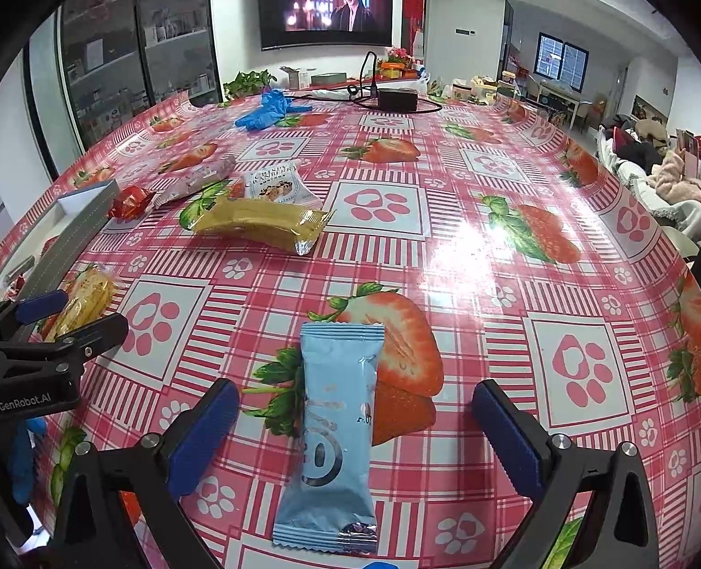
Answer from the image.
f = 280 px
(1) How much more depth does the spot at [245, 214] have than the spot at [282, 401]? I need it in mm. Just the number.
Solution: 56
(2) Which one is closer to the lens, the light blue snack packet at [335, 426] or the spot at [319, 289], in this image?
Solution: light blue snack packet at [335, 426]
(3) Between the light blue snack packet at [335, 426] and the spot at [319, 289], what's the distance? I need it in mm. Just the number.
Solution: 75
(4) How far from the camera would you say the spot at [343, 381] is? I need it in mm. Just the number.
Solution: 97
